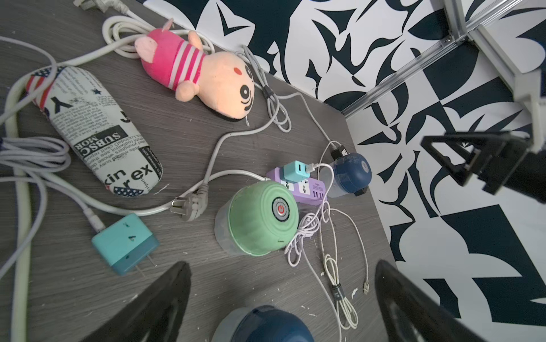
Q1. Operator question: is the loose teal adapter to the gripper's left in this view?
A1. Yes.

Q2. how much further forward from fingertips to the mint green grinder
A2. 4.0 inches.

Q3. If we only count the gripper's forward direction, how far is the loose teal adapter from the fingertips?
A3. 3.0 inches.

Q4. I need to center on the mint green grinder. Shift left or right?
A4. Left.

